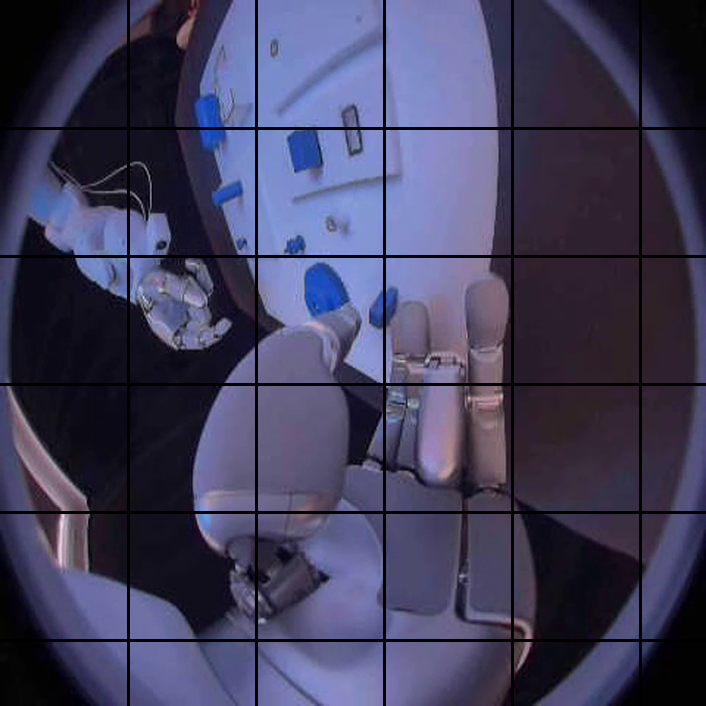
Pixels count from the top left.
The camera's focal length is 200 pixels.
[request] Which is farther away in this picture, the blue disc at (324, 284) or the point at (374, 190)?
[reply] blue disc at (324, 284)
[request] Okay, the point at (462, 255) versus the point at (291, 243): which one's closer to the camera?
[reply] point at (462, 255)
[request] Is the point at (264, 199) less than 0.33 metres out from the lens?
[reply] Yes
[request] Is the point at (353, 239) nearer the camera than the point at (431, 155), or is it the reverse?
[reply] point at (431, 155)
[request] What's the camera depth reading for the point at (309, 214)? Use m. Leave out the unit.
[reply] 0.17
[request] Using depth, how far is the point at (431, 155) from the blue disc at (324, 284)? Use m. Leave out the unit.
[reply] 0.13
